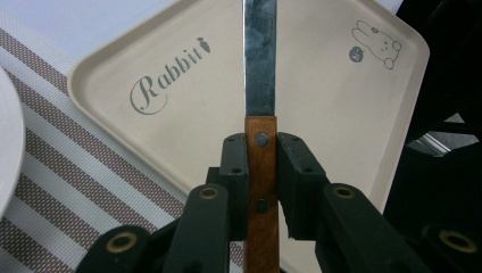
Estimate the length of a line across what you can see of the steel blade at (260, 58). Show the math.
Actual size ≈ 1.1 cm
Opposite edges: (244, 58), (274, 58)
Size in pixels = 274 − 244 = 30 px
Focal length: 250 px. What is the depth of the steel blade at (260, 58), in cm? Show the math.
Distance from the camera = focal length × actual size / size in pixels = 250 × 1.1 / 30 = 9.2 cm
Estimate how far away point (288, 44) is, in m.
0.281
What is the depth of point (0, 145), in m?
0.138
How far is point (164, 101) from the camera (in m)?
0.207
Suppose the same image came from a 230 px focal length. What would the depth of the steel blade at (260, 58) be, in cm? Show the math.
Distance from the camera = focal length × actual size / size in pixels = 230 × 1.1 / 30 = 8.4 cm
